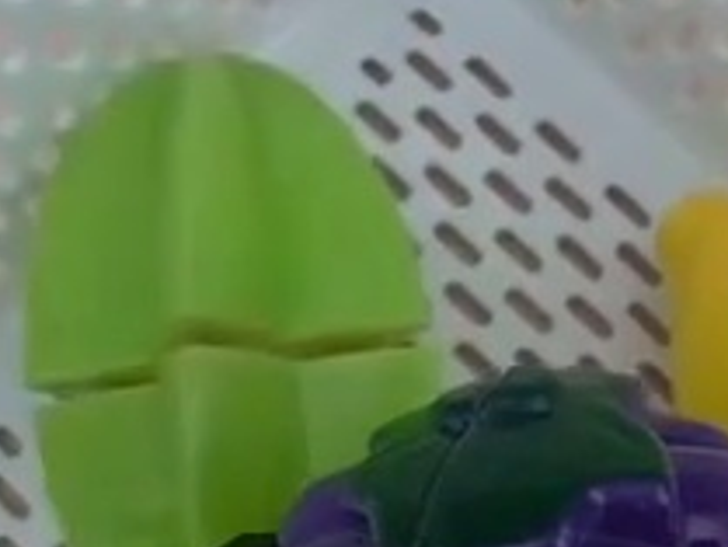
> How much distance separates the camera from the spot at pixel column 71, row 538, in cm? Return JSON.
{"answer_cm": 13.1}
> How far back from the lens is the spot at pixel column 468, row 329, in cm? Return JSON.
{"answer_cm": 16.4}
> 7.1cm — is the spot at pixel column 242, row 350 closer than that to the camera? Return JSON.
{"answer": false}
> Please tell me the depth of the spot at pixel column 95, row 162 as seen from the camera. Report lengths in cm. Return JSON.
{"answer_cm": 13.9}
> Checking: how far is the spot at pixel column 489, row 283 from my camera right now, in cm? Return JSON.
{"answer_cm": 16.5}
> distance from the spot at pixel column 586, row 297 to the spot at pixel column 531, row 472, in cm? Return JSON.
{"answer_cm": 8.8}
> how far apart the spot at pixel column 95, row 162 and the spot at pixel column 242, row 350
Report lengths in cm. Return JSON.
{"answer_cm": 3.1}
> the depth at the spot at pixel column 531, row 472, in cm? Return JSON.
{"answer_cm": 8.0}
